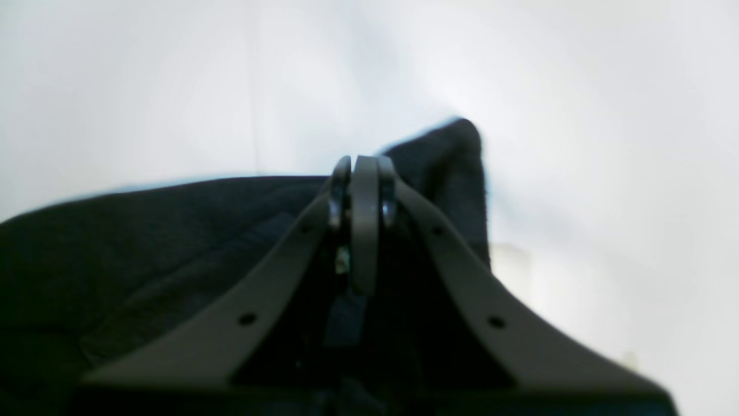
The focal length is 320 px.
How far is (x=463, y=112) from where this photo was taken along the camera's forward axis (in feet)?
0.536

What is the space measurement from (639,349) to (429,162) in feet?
0.435

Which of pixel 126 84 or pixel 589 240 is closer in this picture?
pixel 589 240

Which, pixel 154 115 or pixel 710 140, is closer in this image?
pixel 710 140

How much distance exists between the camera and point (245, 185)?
0.174 m

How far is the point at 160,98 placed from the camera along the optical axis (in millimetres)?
204

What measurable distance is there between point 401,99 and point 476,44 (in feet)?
0.151

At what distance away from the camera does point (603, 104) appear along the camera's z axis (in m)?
0.150

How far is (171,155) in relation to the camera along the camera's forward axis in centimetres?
20.2

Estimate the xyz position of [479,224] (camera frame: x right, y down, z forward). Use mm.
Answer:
(55, 8, 159)

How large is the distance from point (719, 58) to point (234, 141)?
0.248m

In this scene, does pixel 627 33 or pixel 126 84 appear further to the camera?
pixel 126 84

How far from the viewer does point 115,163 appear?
0.696 feet

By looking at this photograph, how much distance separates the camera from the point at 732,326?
139 mm

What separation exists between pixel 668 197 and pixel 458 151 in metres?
0.098

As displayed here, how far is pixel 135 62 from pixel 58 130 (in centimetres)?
8.0

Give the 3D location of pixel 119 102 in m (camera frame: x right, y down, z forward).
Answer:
(-0.169, -0.071, 0.211)

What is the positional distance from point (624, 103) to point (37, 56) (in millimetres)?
379

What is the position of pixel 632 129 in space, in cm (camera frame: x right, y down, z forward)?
(12.3, -3.7, 14.7)

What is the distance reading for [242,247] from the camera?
17.5cm

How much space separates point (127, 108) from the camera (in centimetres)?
21.0
